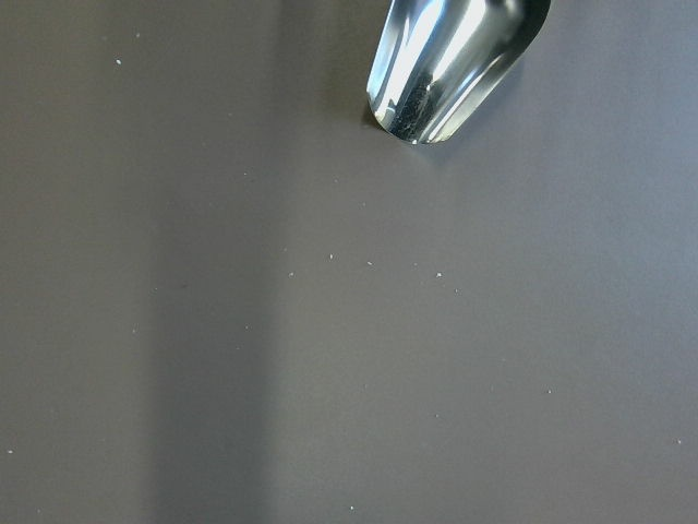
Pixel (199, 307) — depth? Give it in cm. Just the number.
37.2
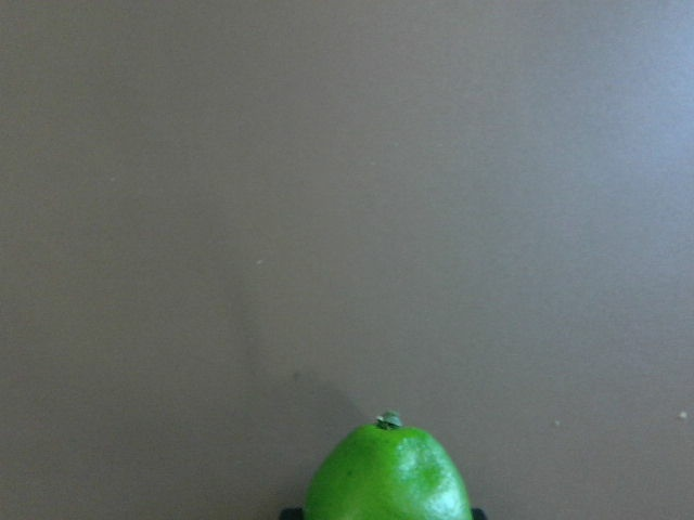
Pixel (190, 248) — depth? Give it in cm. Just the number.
17.1
